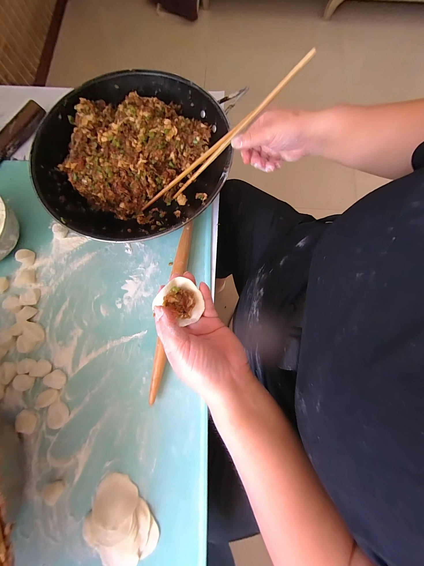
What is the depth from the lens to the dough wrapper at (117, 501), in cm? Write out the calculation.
Edges: (124, 474), (107, 529)
Physical size across the line of sight ≈ 8.4 cm
Apparent size = √((124 - 107)² + (529 - 474)²) = 58 px
Focal length ≈ 210 px
Distance from the camera = focal length · physical size / apparent size = 210 · 8.4 / 58 = 30.4 cm
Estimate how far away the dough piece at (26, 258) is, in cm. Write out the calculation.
Edges: (14, 257), (36, 257)
Physical size across the line of sight ≈ 3.8 cm
Apparent size = 36 - 14 = 22 px
Distance from the camera = focal length · physical size / apparent size = 210 · 3.8 / 22 = 36.3 cm
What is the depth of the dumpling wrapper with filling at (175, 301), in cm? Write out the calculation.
Edges: (161, 289), (203, 313)
Physical size across the line of sight ≈ 5.5 cm
Apparent size = √((203 - 161)² + (313 - 289)²) = 48 px
Distance from the camera = focal length · physical size / apparent size = 210 · 5.5 / 48 = 24.1 cm
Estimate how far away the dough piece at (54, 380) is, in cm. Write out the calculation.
Edges: (42, 379), (66, 379)
Physical size across the line of sight ≈ 3.8 cm
Apparent size = 66 - 42 = 24 px
Distance from the camera = focal length · physical size / apparent size = 210 · 3.8 / 24 = 33.2 cm
